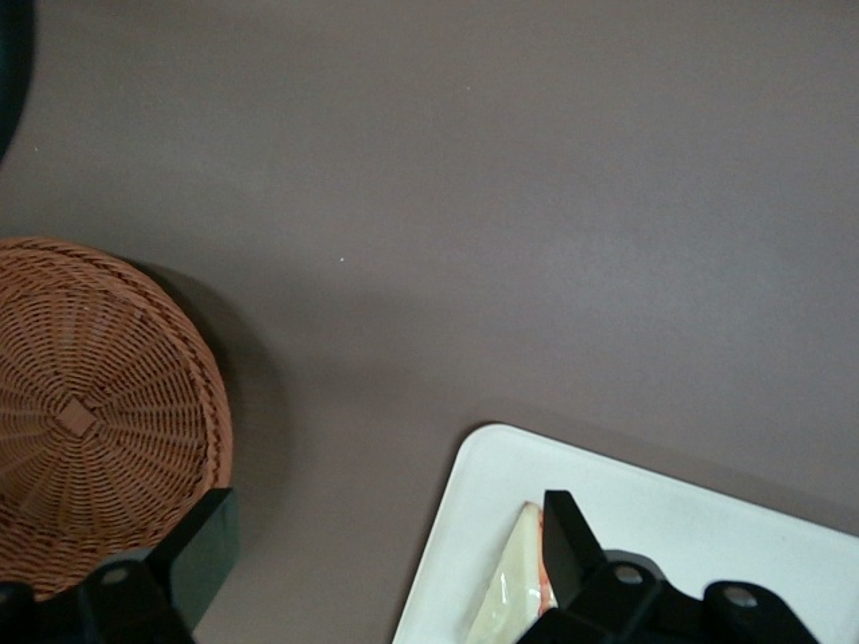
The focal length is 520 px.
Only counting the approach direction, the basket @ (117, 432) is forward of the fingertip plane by 10.2 inches.
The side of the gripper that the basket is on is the left.
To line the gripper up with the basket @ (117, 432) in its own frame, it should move 9.8 inches left and 3.1 inches down.
